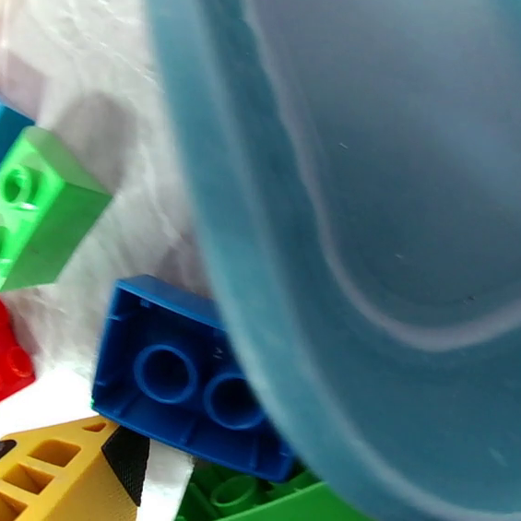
**Quick one: is the green brick near 41,204 right or left of the gripper in the frame?**
Left

**Tell me: does a rightward step of the gripper take it away from the blue lego near 169,382?**
Yes

**On screen, relative to the green brick near 41,204, is the blue lego near 169,382 up or down?**
Down

